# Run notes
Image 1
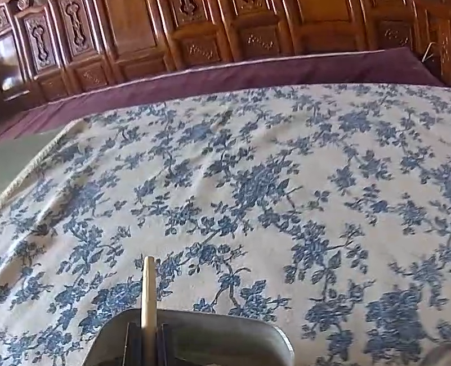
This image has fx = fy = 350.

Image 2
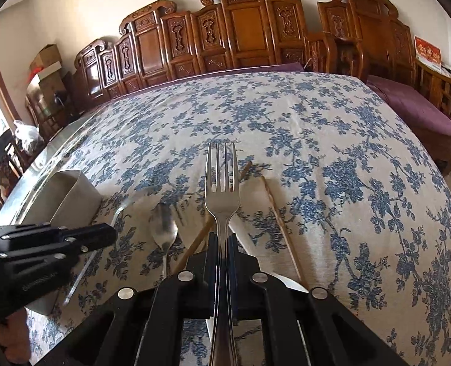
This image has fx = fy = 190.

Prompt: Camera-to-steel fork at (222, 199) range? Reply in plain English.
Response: The distance from the camera to the steel fork at (222, 199) is 0.145 m.

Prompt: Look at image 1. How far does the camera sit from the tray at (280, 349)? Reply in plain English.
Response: Seen from the camera, the tray at (280, 349) lies at a depth of 0.178 m.

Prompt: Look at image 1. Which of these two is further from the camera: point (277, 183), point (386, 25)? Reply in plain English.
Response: Between point (277, 183) and point (386, 25), the greater distance from the camera belongs to point (386, 25).

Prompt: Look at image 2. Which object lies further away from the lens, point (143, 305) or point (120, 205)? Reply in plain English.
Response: Given point (143, 305) and point (120, 205), the farther one from the lens is point (120, 205).

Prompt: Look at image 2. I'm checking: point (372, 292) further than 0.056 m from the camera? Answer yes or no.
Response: yes

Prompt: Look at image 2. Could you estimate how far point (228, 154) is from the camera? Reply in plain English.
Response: Along the camera's viewing axis, point (228, 154) is 0.172 m out.

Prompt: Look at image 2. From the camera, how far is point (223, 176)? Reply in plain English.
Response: The camera is separated from point (223, 176) by 0.166 m.

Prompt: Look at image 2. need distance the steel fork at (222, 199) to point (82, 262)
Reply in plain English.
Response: The direct distance between the steel fork at (222, 199) and point (82, 262) works out to 0.188 m.

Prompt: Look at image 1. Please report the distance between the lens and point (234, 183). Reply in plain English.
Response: Looking through the camera, point (234, 183) is about 0.393 m away.

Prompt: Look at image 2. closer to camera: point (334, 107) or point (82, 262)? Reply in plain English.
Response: When point (334, 107) and point (82, 262) are compared by distance to the camera, the closer is point (82, 262).

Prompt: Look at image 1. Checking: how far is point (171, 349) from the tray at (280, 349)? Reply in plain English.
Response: The tray at (280, 349) lies at a distance from point (171, 349) of about 0.102 m.

